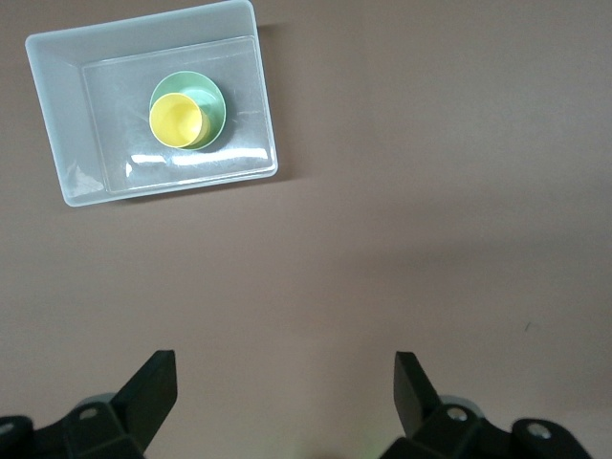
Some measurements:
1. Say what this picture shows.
A pale plastic bin holding a yellow cup and a mint-green round container sits on a plain beige surface, with two dark gripper fingers at the bottom edge.
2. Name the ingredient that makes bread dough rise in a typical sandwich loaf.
Yeast
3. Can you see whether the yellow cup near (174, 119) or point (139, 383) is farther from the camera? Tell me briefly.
The yellow cup near (174, 119).
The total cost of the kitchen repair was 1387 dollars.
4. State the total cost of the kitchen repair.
1387 dollars
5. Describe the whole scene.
The view looks down on a smooth beige surface that is mostly empty. A whitish rectangular bin at the upper left contains a yellow cup resting against a mint-green round container. Two black gripper fingers reach in from the bottom corners.
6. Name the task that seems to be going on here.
A gripper seems to be placing dishes into a plastic bin or taking them out.
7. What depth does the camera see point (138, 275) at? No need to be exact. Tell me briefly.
Maybe 26 in.
